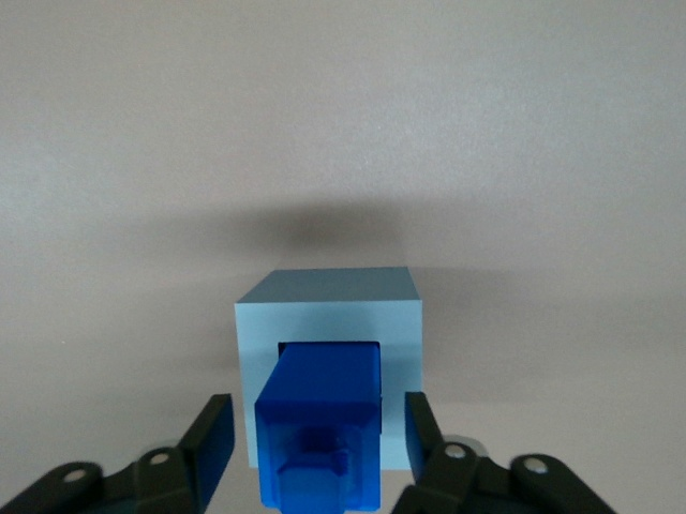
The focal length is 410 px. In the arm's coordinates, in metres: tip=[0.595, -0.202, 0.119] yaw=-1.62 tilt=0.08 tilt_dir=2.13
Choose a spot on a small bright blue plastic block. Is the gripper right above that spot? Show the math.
Small bright blue plastic block: pixel (317, 406)
Spot straight below the gripper: (321, 399)
Gap right in the picture ≈ 0.000 m
Gap up in the picture ≈ 0.003 m
Picture right, in the arm's axes = (cos(yaw), sin(yaw)) = (cos(-1.62), sin(-1.62)) = (-0.049, -0.999)
Picture up, in the arm's axes = (-sin(yaw), cos(yaw)) = (0.999, -0.049)
Move = gap right · picture right + gap up · picture up = 0.000 · (-0.049, -0.999) + 0.003 · (0.999, -0.049) = (0.003, 0.000) m
New position = tip + move = (0.595, -0.202) + (0.003, 0.000) = (0.598, -0.202) m
Distance to move = √(0.003² + 0.000²) = 0.003 m
Lined up (within 0.02 m)? 0.003 < 0.02, so yes
